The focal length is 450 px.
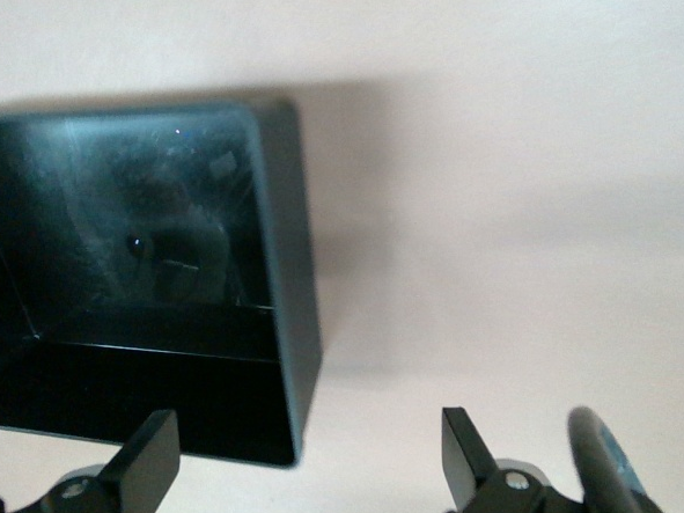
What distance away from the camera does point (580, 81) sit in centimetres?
26.6

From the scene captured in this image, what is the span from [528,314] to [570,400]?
89 mm

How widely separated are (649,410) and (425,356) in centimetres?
17.8

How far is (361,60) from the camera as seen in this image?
0.288 metres

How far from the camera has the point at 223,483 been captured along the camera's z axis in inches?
19.76

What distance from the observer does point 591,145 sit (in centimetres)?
28.0

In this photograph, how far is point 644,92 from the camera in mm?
261

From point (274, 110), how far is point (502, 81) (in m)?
0.142

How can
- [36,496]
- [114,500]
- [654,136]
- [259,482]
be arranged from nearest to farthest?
[114,500] → [654,136] → [259,482] → [36,496]

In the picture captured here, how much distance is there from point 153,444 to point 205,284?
0.245 meters

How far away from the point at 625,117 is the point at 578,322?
0.148m

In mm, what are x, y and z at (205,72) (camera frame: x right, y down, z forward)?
(-96, -130, 313)

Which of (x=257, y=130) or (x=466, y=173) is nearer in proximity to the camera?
(x=257, y=130)

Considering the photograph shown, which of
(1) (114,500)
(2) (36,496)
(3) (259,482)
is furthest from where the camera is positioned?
(2) (36,496)

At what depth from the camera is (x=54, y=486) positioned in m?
0.104

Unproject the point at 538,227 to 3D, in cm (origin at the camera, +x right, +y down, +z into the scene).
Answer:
(13.6, -2.0, 30.9)

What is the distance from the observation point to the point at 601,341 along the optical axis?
0.335 m

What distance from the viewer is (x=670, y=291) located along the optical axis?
0.308 meters

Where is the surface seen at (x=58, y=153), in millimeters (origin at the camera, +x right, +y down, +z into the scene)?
(-220, -80, 342)

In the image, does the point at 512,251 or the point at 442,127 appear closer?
the point at 442,127

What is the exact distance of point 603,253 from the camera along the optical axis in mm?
307

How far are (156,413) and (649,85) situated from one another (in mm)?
306
